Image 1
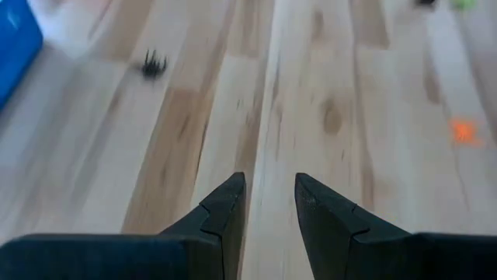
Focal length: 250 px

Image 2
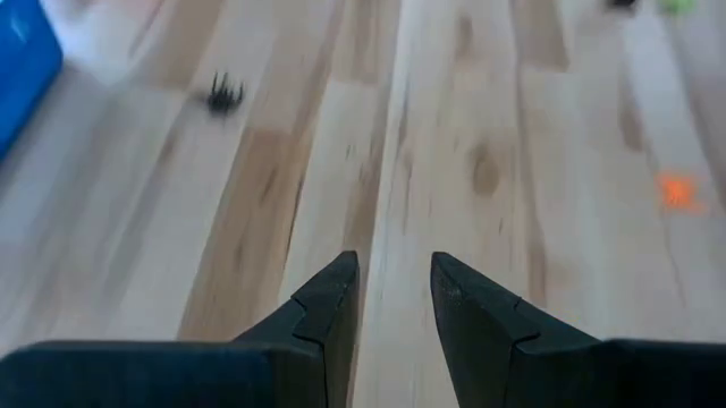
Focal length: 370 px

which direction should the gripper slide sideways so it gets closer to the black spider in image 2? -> Left
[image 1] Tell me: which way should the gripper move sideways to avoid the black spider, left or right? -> Right
